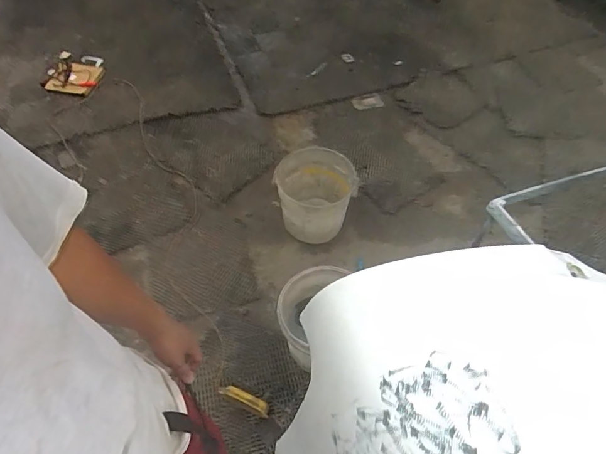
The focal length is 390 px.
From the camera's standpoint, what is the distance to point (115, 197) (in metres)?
1.84

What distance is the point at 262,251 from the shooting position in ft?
5.55

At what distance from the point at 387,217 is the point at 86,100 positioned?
1.70 meters

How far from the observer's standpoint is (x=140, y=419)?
1.192 feet

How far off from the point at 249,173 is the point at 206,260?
1.631ft

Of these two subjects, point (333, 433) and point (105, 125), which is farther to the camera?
point (105, 125)

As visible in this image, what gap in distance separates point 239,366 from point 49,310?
1243mm

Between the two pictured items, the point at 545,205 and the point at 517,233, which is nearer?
the point at 517,233

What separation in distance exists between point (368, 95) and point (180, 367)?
74.35 inches

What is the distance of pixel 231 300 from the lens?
158.2cm

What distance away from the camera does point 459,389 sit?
0.45 m

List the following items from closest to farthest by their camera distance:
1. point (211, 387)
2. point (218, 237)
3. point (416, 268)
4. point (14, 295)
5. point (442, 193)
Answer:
point (14, 295)
point (416, 268)
point (211, 387)
point (218, 237)
point (442, 193)

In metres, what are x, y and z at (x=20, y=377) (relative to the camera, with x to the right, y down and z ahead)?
(-0.165, 0.088, 0.234)

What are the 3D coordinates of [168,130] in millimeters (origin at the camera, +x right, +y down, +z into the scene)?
(-704, -506, 2084)

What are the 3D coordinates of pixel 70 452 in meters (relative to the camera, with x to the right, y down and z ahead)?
(-0.158, 0.153, 0.271)

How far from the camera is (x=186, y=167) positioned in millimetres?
1942

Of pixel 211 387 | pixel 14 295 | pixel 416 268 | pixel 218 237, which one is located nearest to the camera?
pixel 14 295

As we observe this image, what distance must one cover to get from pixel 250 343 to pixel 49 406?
1.26 meters

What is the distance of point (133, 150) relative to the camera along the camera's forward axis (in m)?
1.97

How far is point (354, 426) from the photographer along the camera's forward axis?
52.8 cm

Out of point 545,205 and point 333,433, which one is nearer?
point 333,433

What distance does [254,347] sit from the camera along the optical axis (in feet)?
4.82

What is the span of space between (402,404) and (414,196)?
153.4 centimetres
